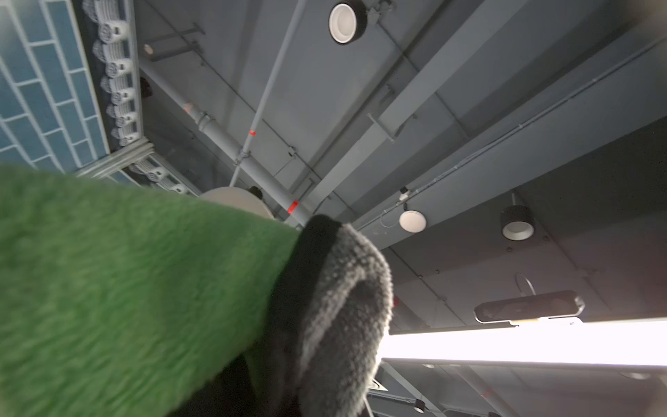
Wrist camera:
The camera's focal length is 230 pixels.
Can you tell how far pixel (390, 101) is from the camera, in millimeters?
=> That's 2041 millimeters.
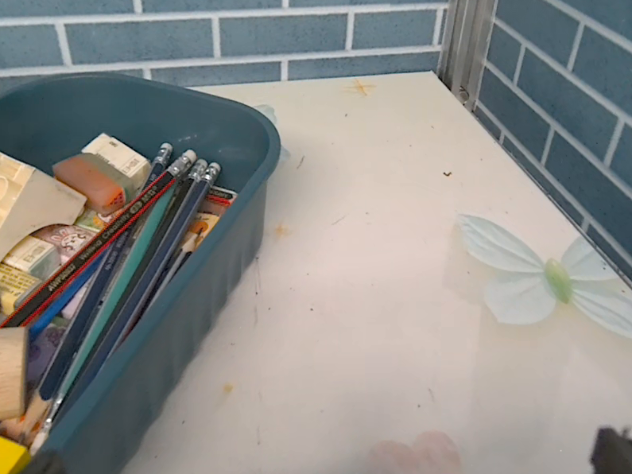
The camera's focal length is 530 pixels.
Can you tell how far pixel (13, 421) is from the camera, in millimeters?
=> That's 203 millimeters.
